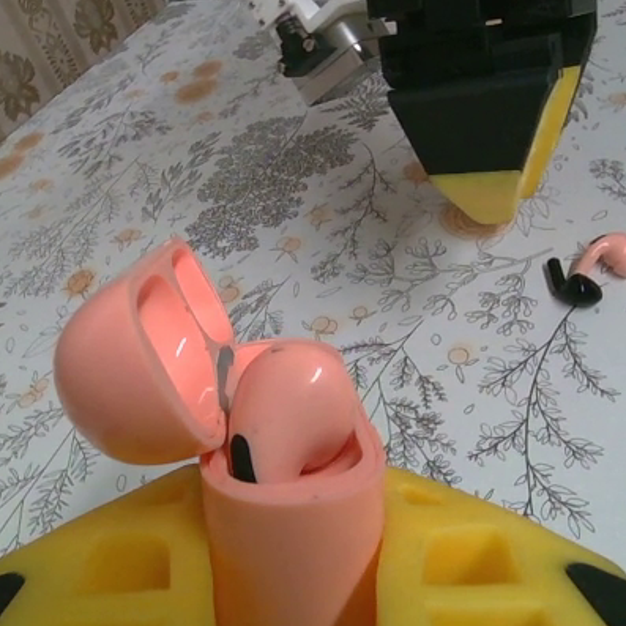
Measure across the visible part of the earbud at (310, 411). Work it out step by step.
True size ≈ 1.6 cm
Edges: (232, 411), (358, 411)
Size in pixels = 358 - 232 = 126 px
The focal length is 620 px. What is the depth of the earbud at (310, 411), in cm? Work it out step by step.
Distance from the camera = focal length · true size / size in pixels = 620 · 1.6 / 126 = 7.9 cm
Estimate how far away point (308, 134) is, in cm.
44.3
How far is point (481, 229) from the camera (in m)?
0.327
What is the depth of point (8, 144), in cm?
56.5
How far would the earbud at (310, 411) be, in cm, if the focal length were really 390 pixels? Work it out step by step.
Distance from the camera = focal length · true size / size in pixels = 390 · 1.6 / 126 = 5.0 cm
